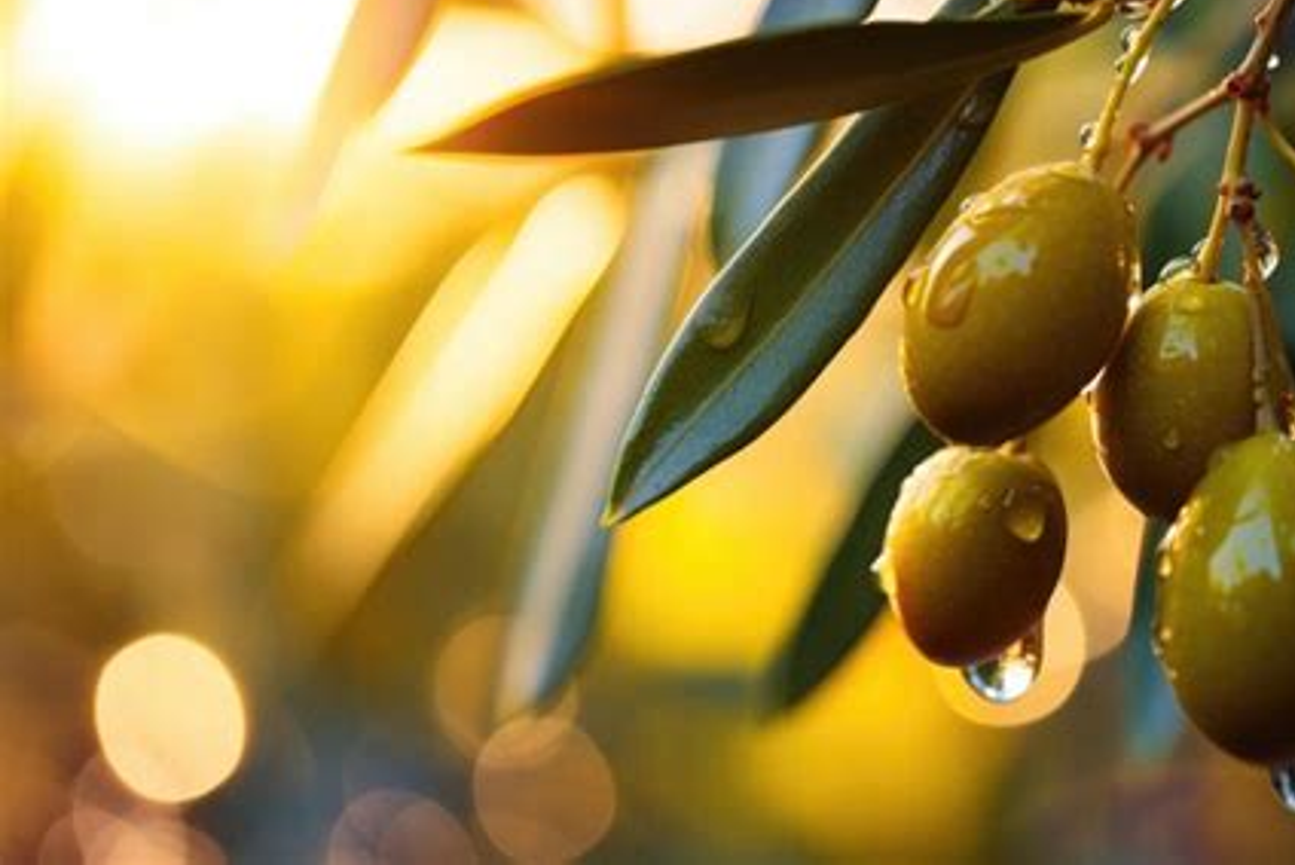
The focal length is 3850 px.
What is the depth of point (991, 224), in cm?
26.8
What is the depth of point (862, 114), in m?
0.29
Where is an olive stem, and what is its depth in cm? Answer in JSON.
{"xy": [1125, 80], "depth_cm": 27.7}
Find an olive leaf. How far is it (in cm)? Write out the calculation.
Position in the image: (765, 80)
Edges: (423, 148), (1107, 13)
Span in the image = √((1107 − 423)² + (148 − 13)²) = 697 px
True span ≈ 5.0 cm
Distance from the camera = focal length × true span ÷ span in the image = 3850 × 5.0 ÷ 697 = 27.6 cm
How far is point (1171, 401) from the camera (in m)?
0.27
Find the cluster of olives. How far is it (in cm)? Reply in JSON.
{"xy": [1152, 444], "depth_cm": 26.7}
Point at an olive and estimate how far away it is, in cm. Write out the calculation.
Position in the image: (1265, 600)
Edges: (1262, 762), (1269, 435)
Span in the image = √((1269 − 1262)² + (762 − 435)²) = 327 px
True span ≈ 2.2 cm
Distance from the camera = focal length × true span ÷ span in the image = 3850 × 2.2 ÷ 327 = 25.9 cm
